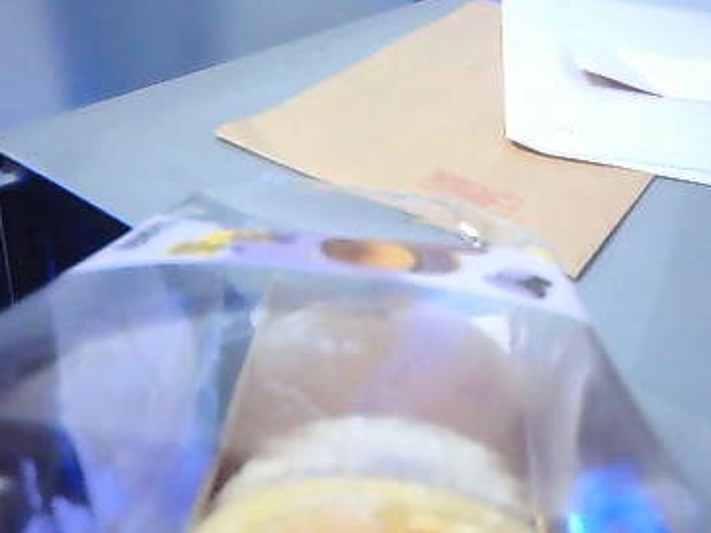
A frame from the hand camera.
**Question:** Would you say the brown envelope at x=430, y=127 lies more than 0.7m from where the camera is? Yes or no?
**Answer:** no

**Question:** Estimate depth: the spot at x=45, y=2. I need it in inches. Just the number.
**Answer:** 19.7

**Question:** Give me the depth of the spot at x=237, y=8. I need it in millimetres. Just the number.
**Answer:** 614

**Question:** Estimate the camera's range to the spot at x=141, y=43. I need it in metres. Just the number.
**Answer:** 0.564

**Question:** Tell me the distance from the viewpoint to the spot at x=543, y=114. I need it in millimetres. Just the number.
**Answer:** 368

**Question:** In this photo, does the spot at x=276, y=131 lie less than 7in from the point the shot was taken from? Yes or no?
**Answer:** no

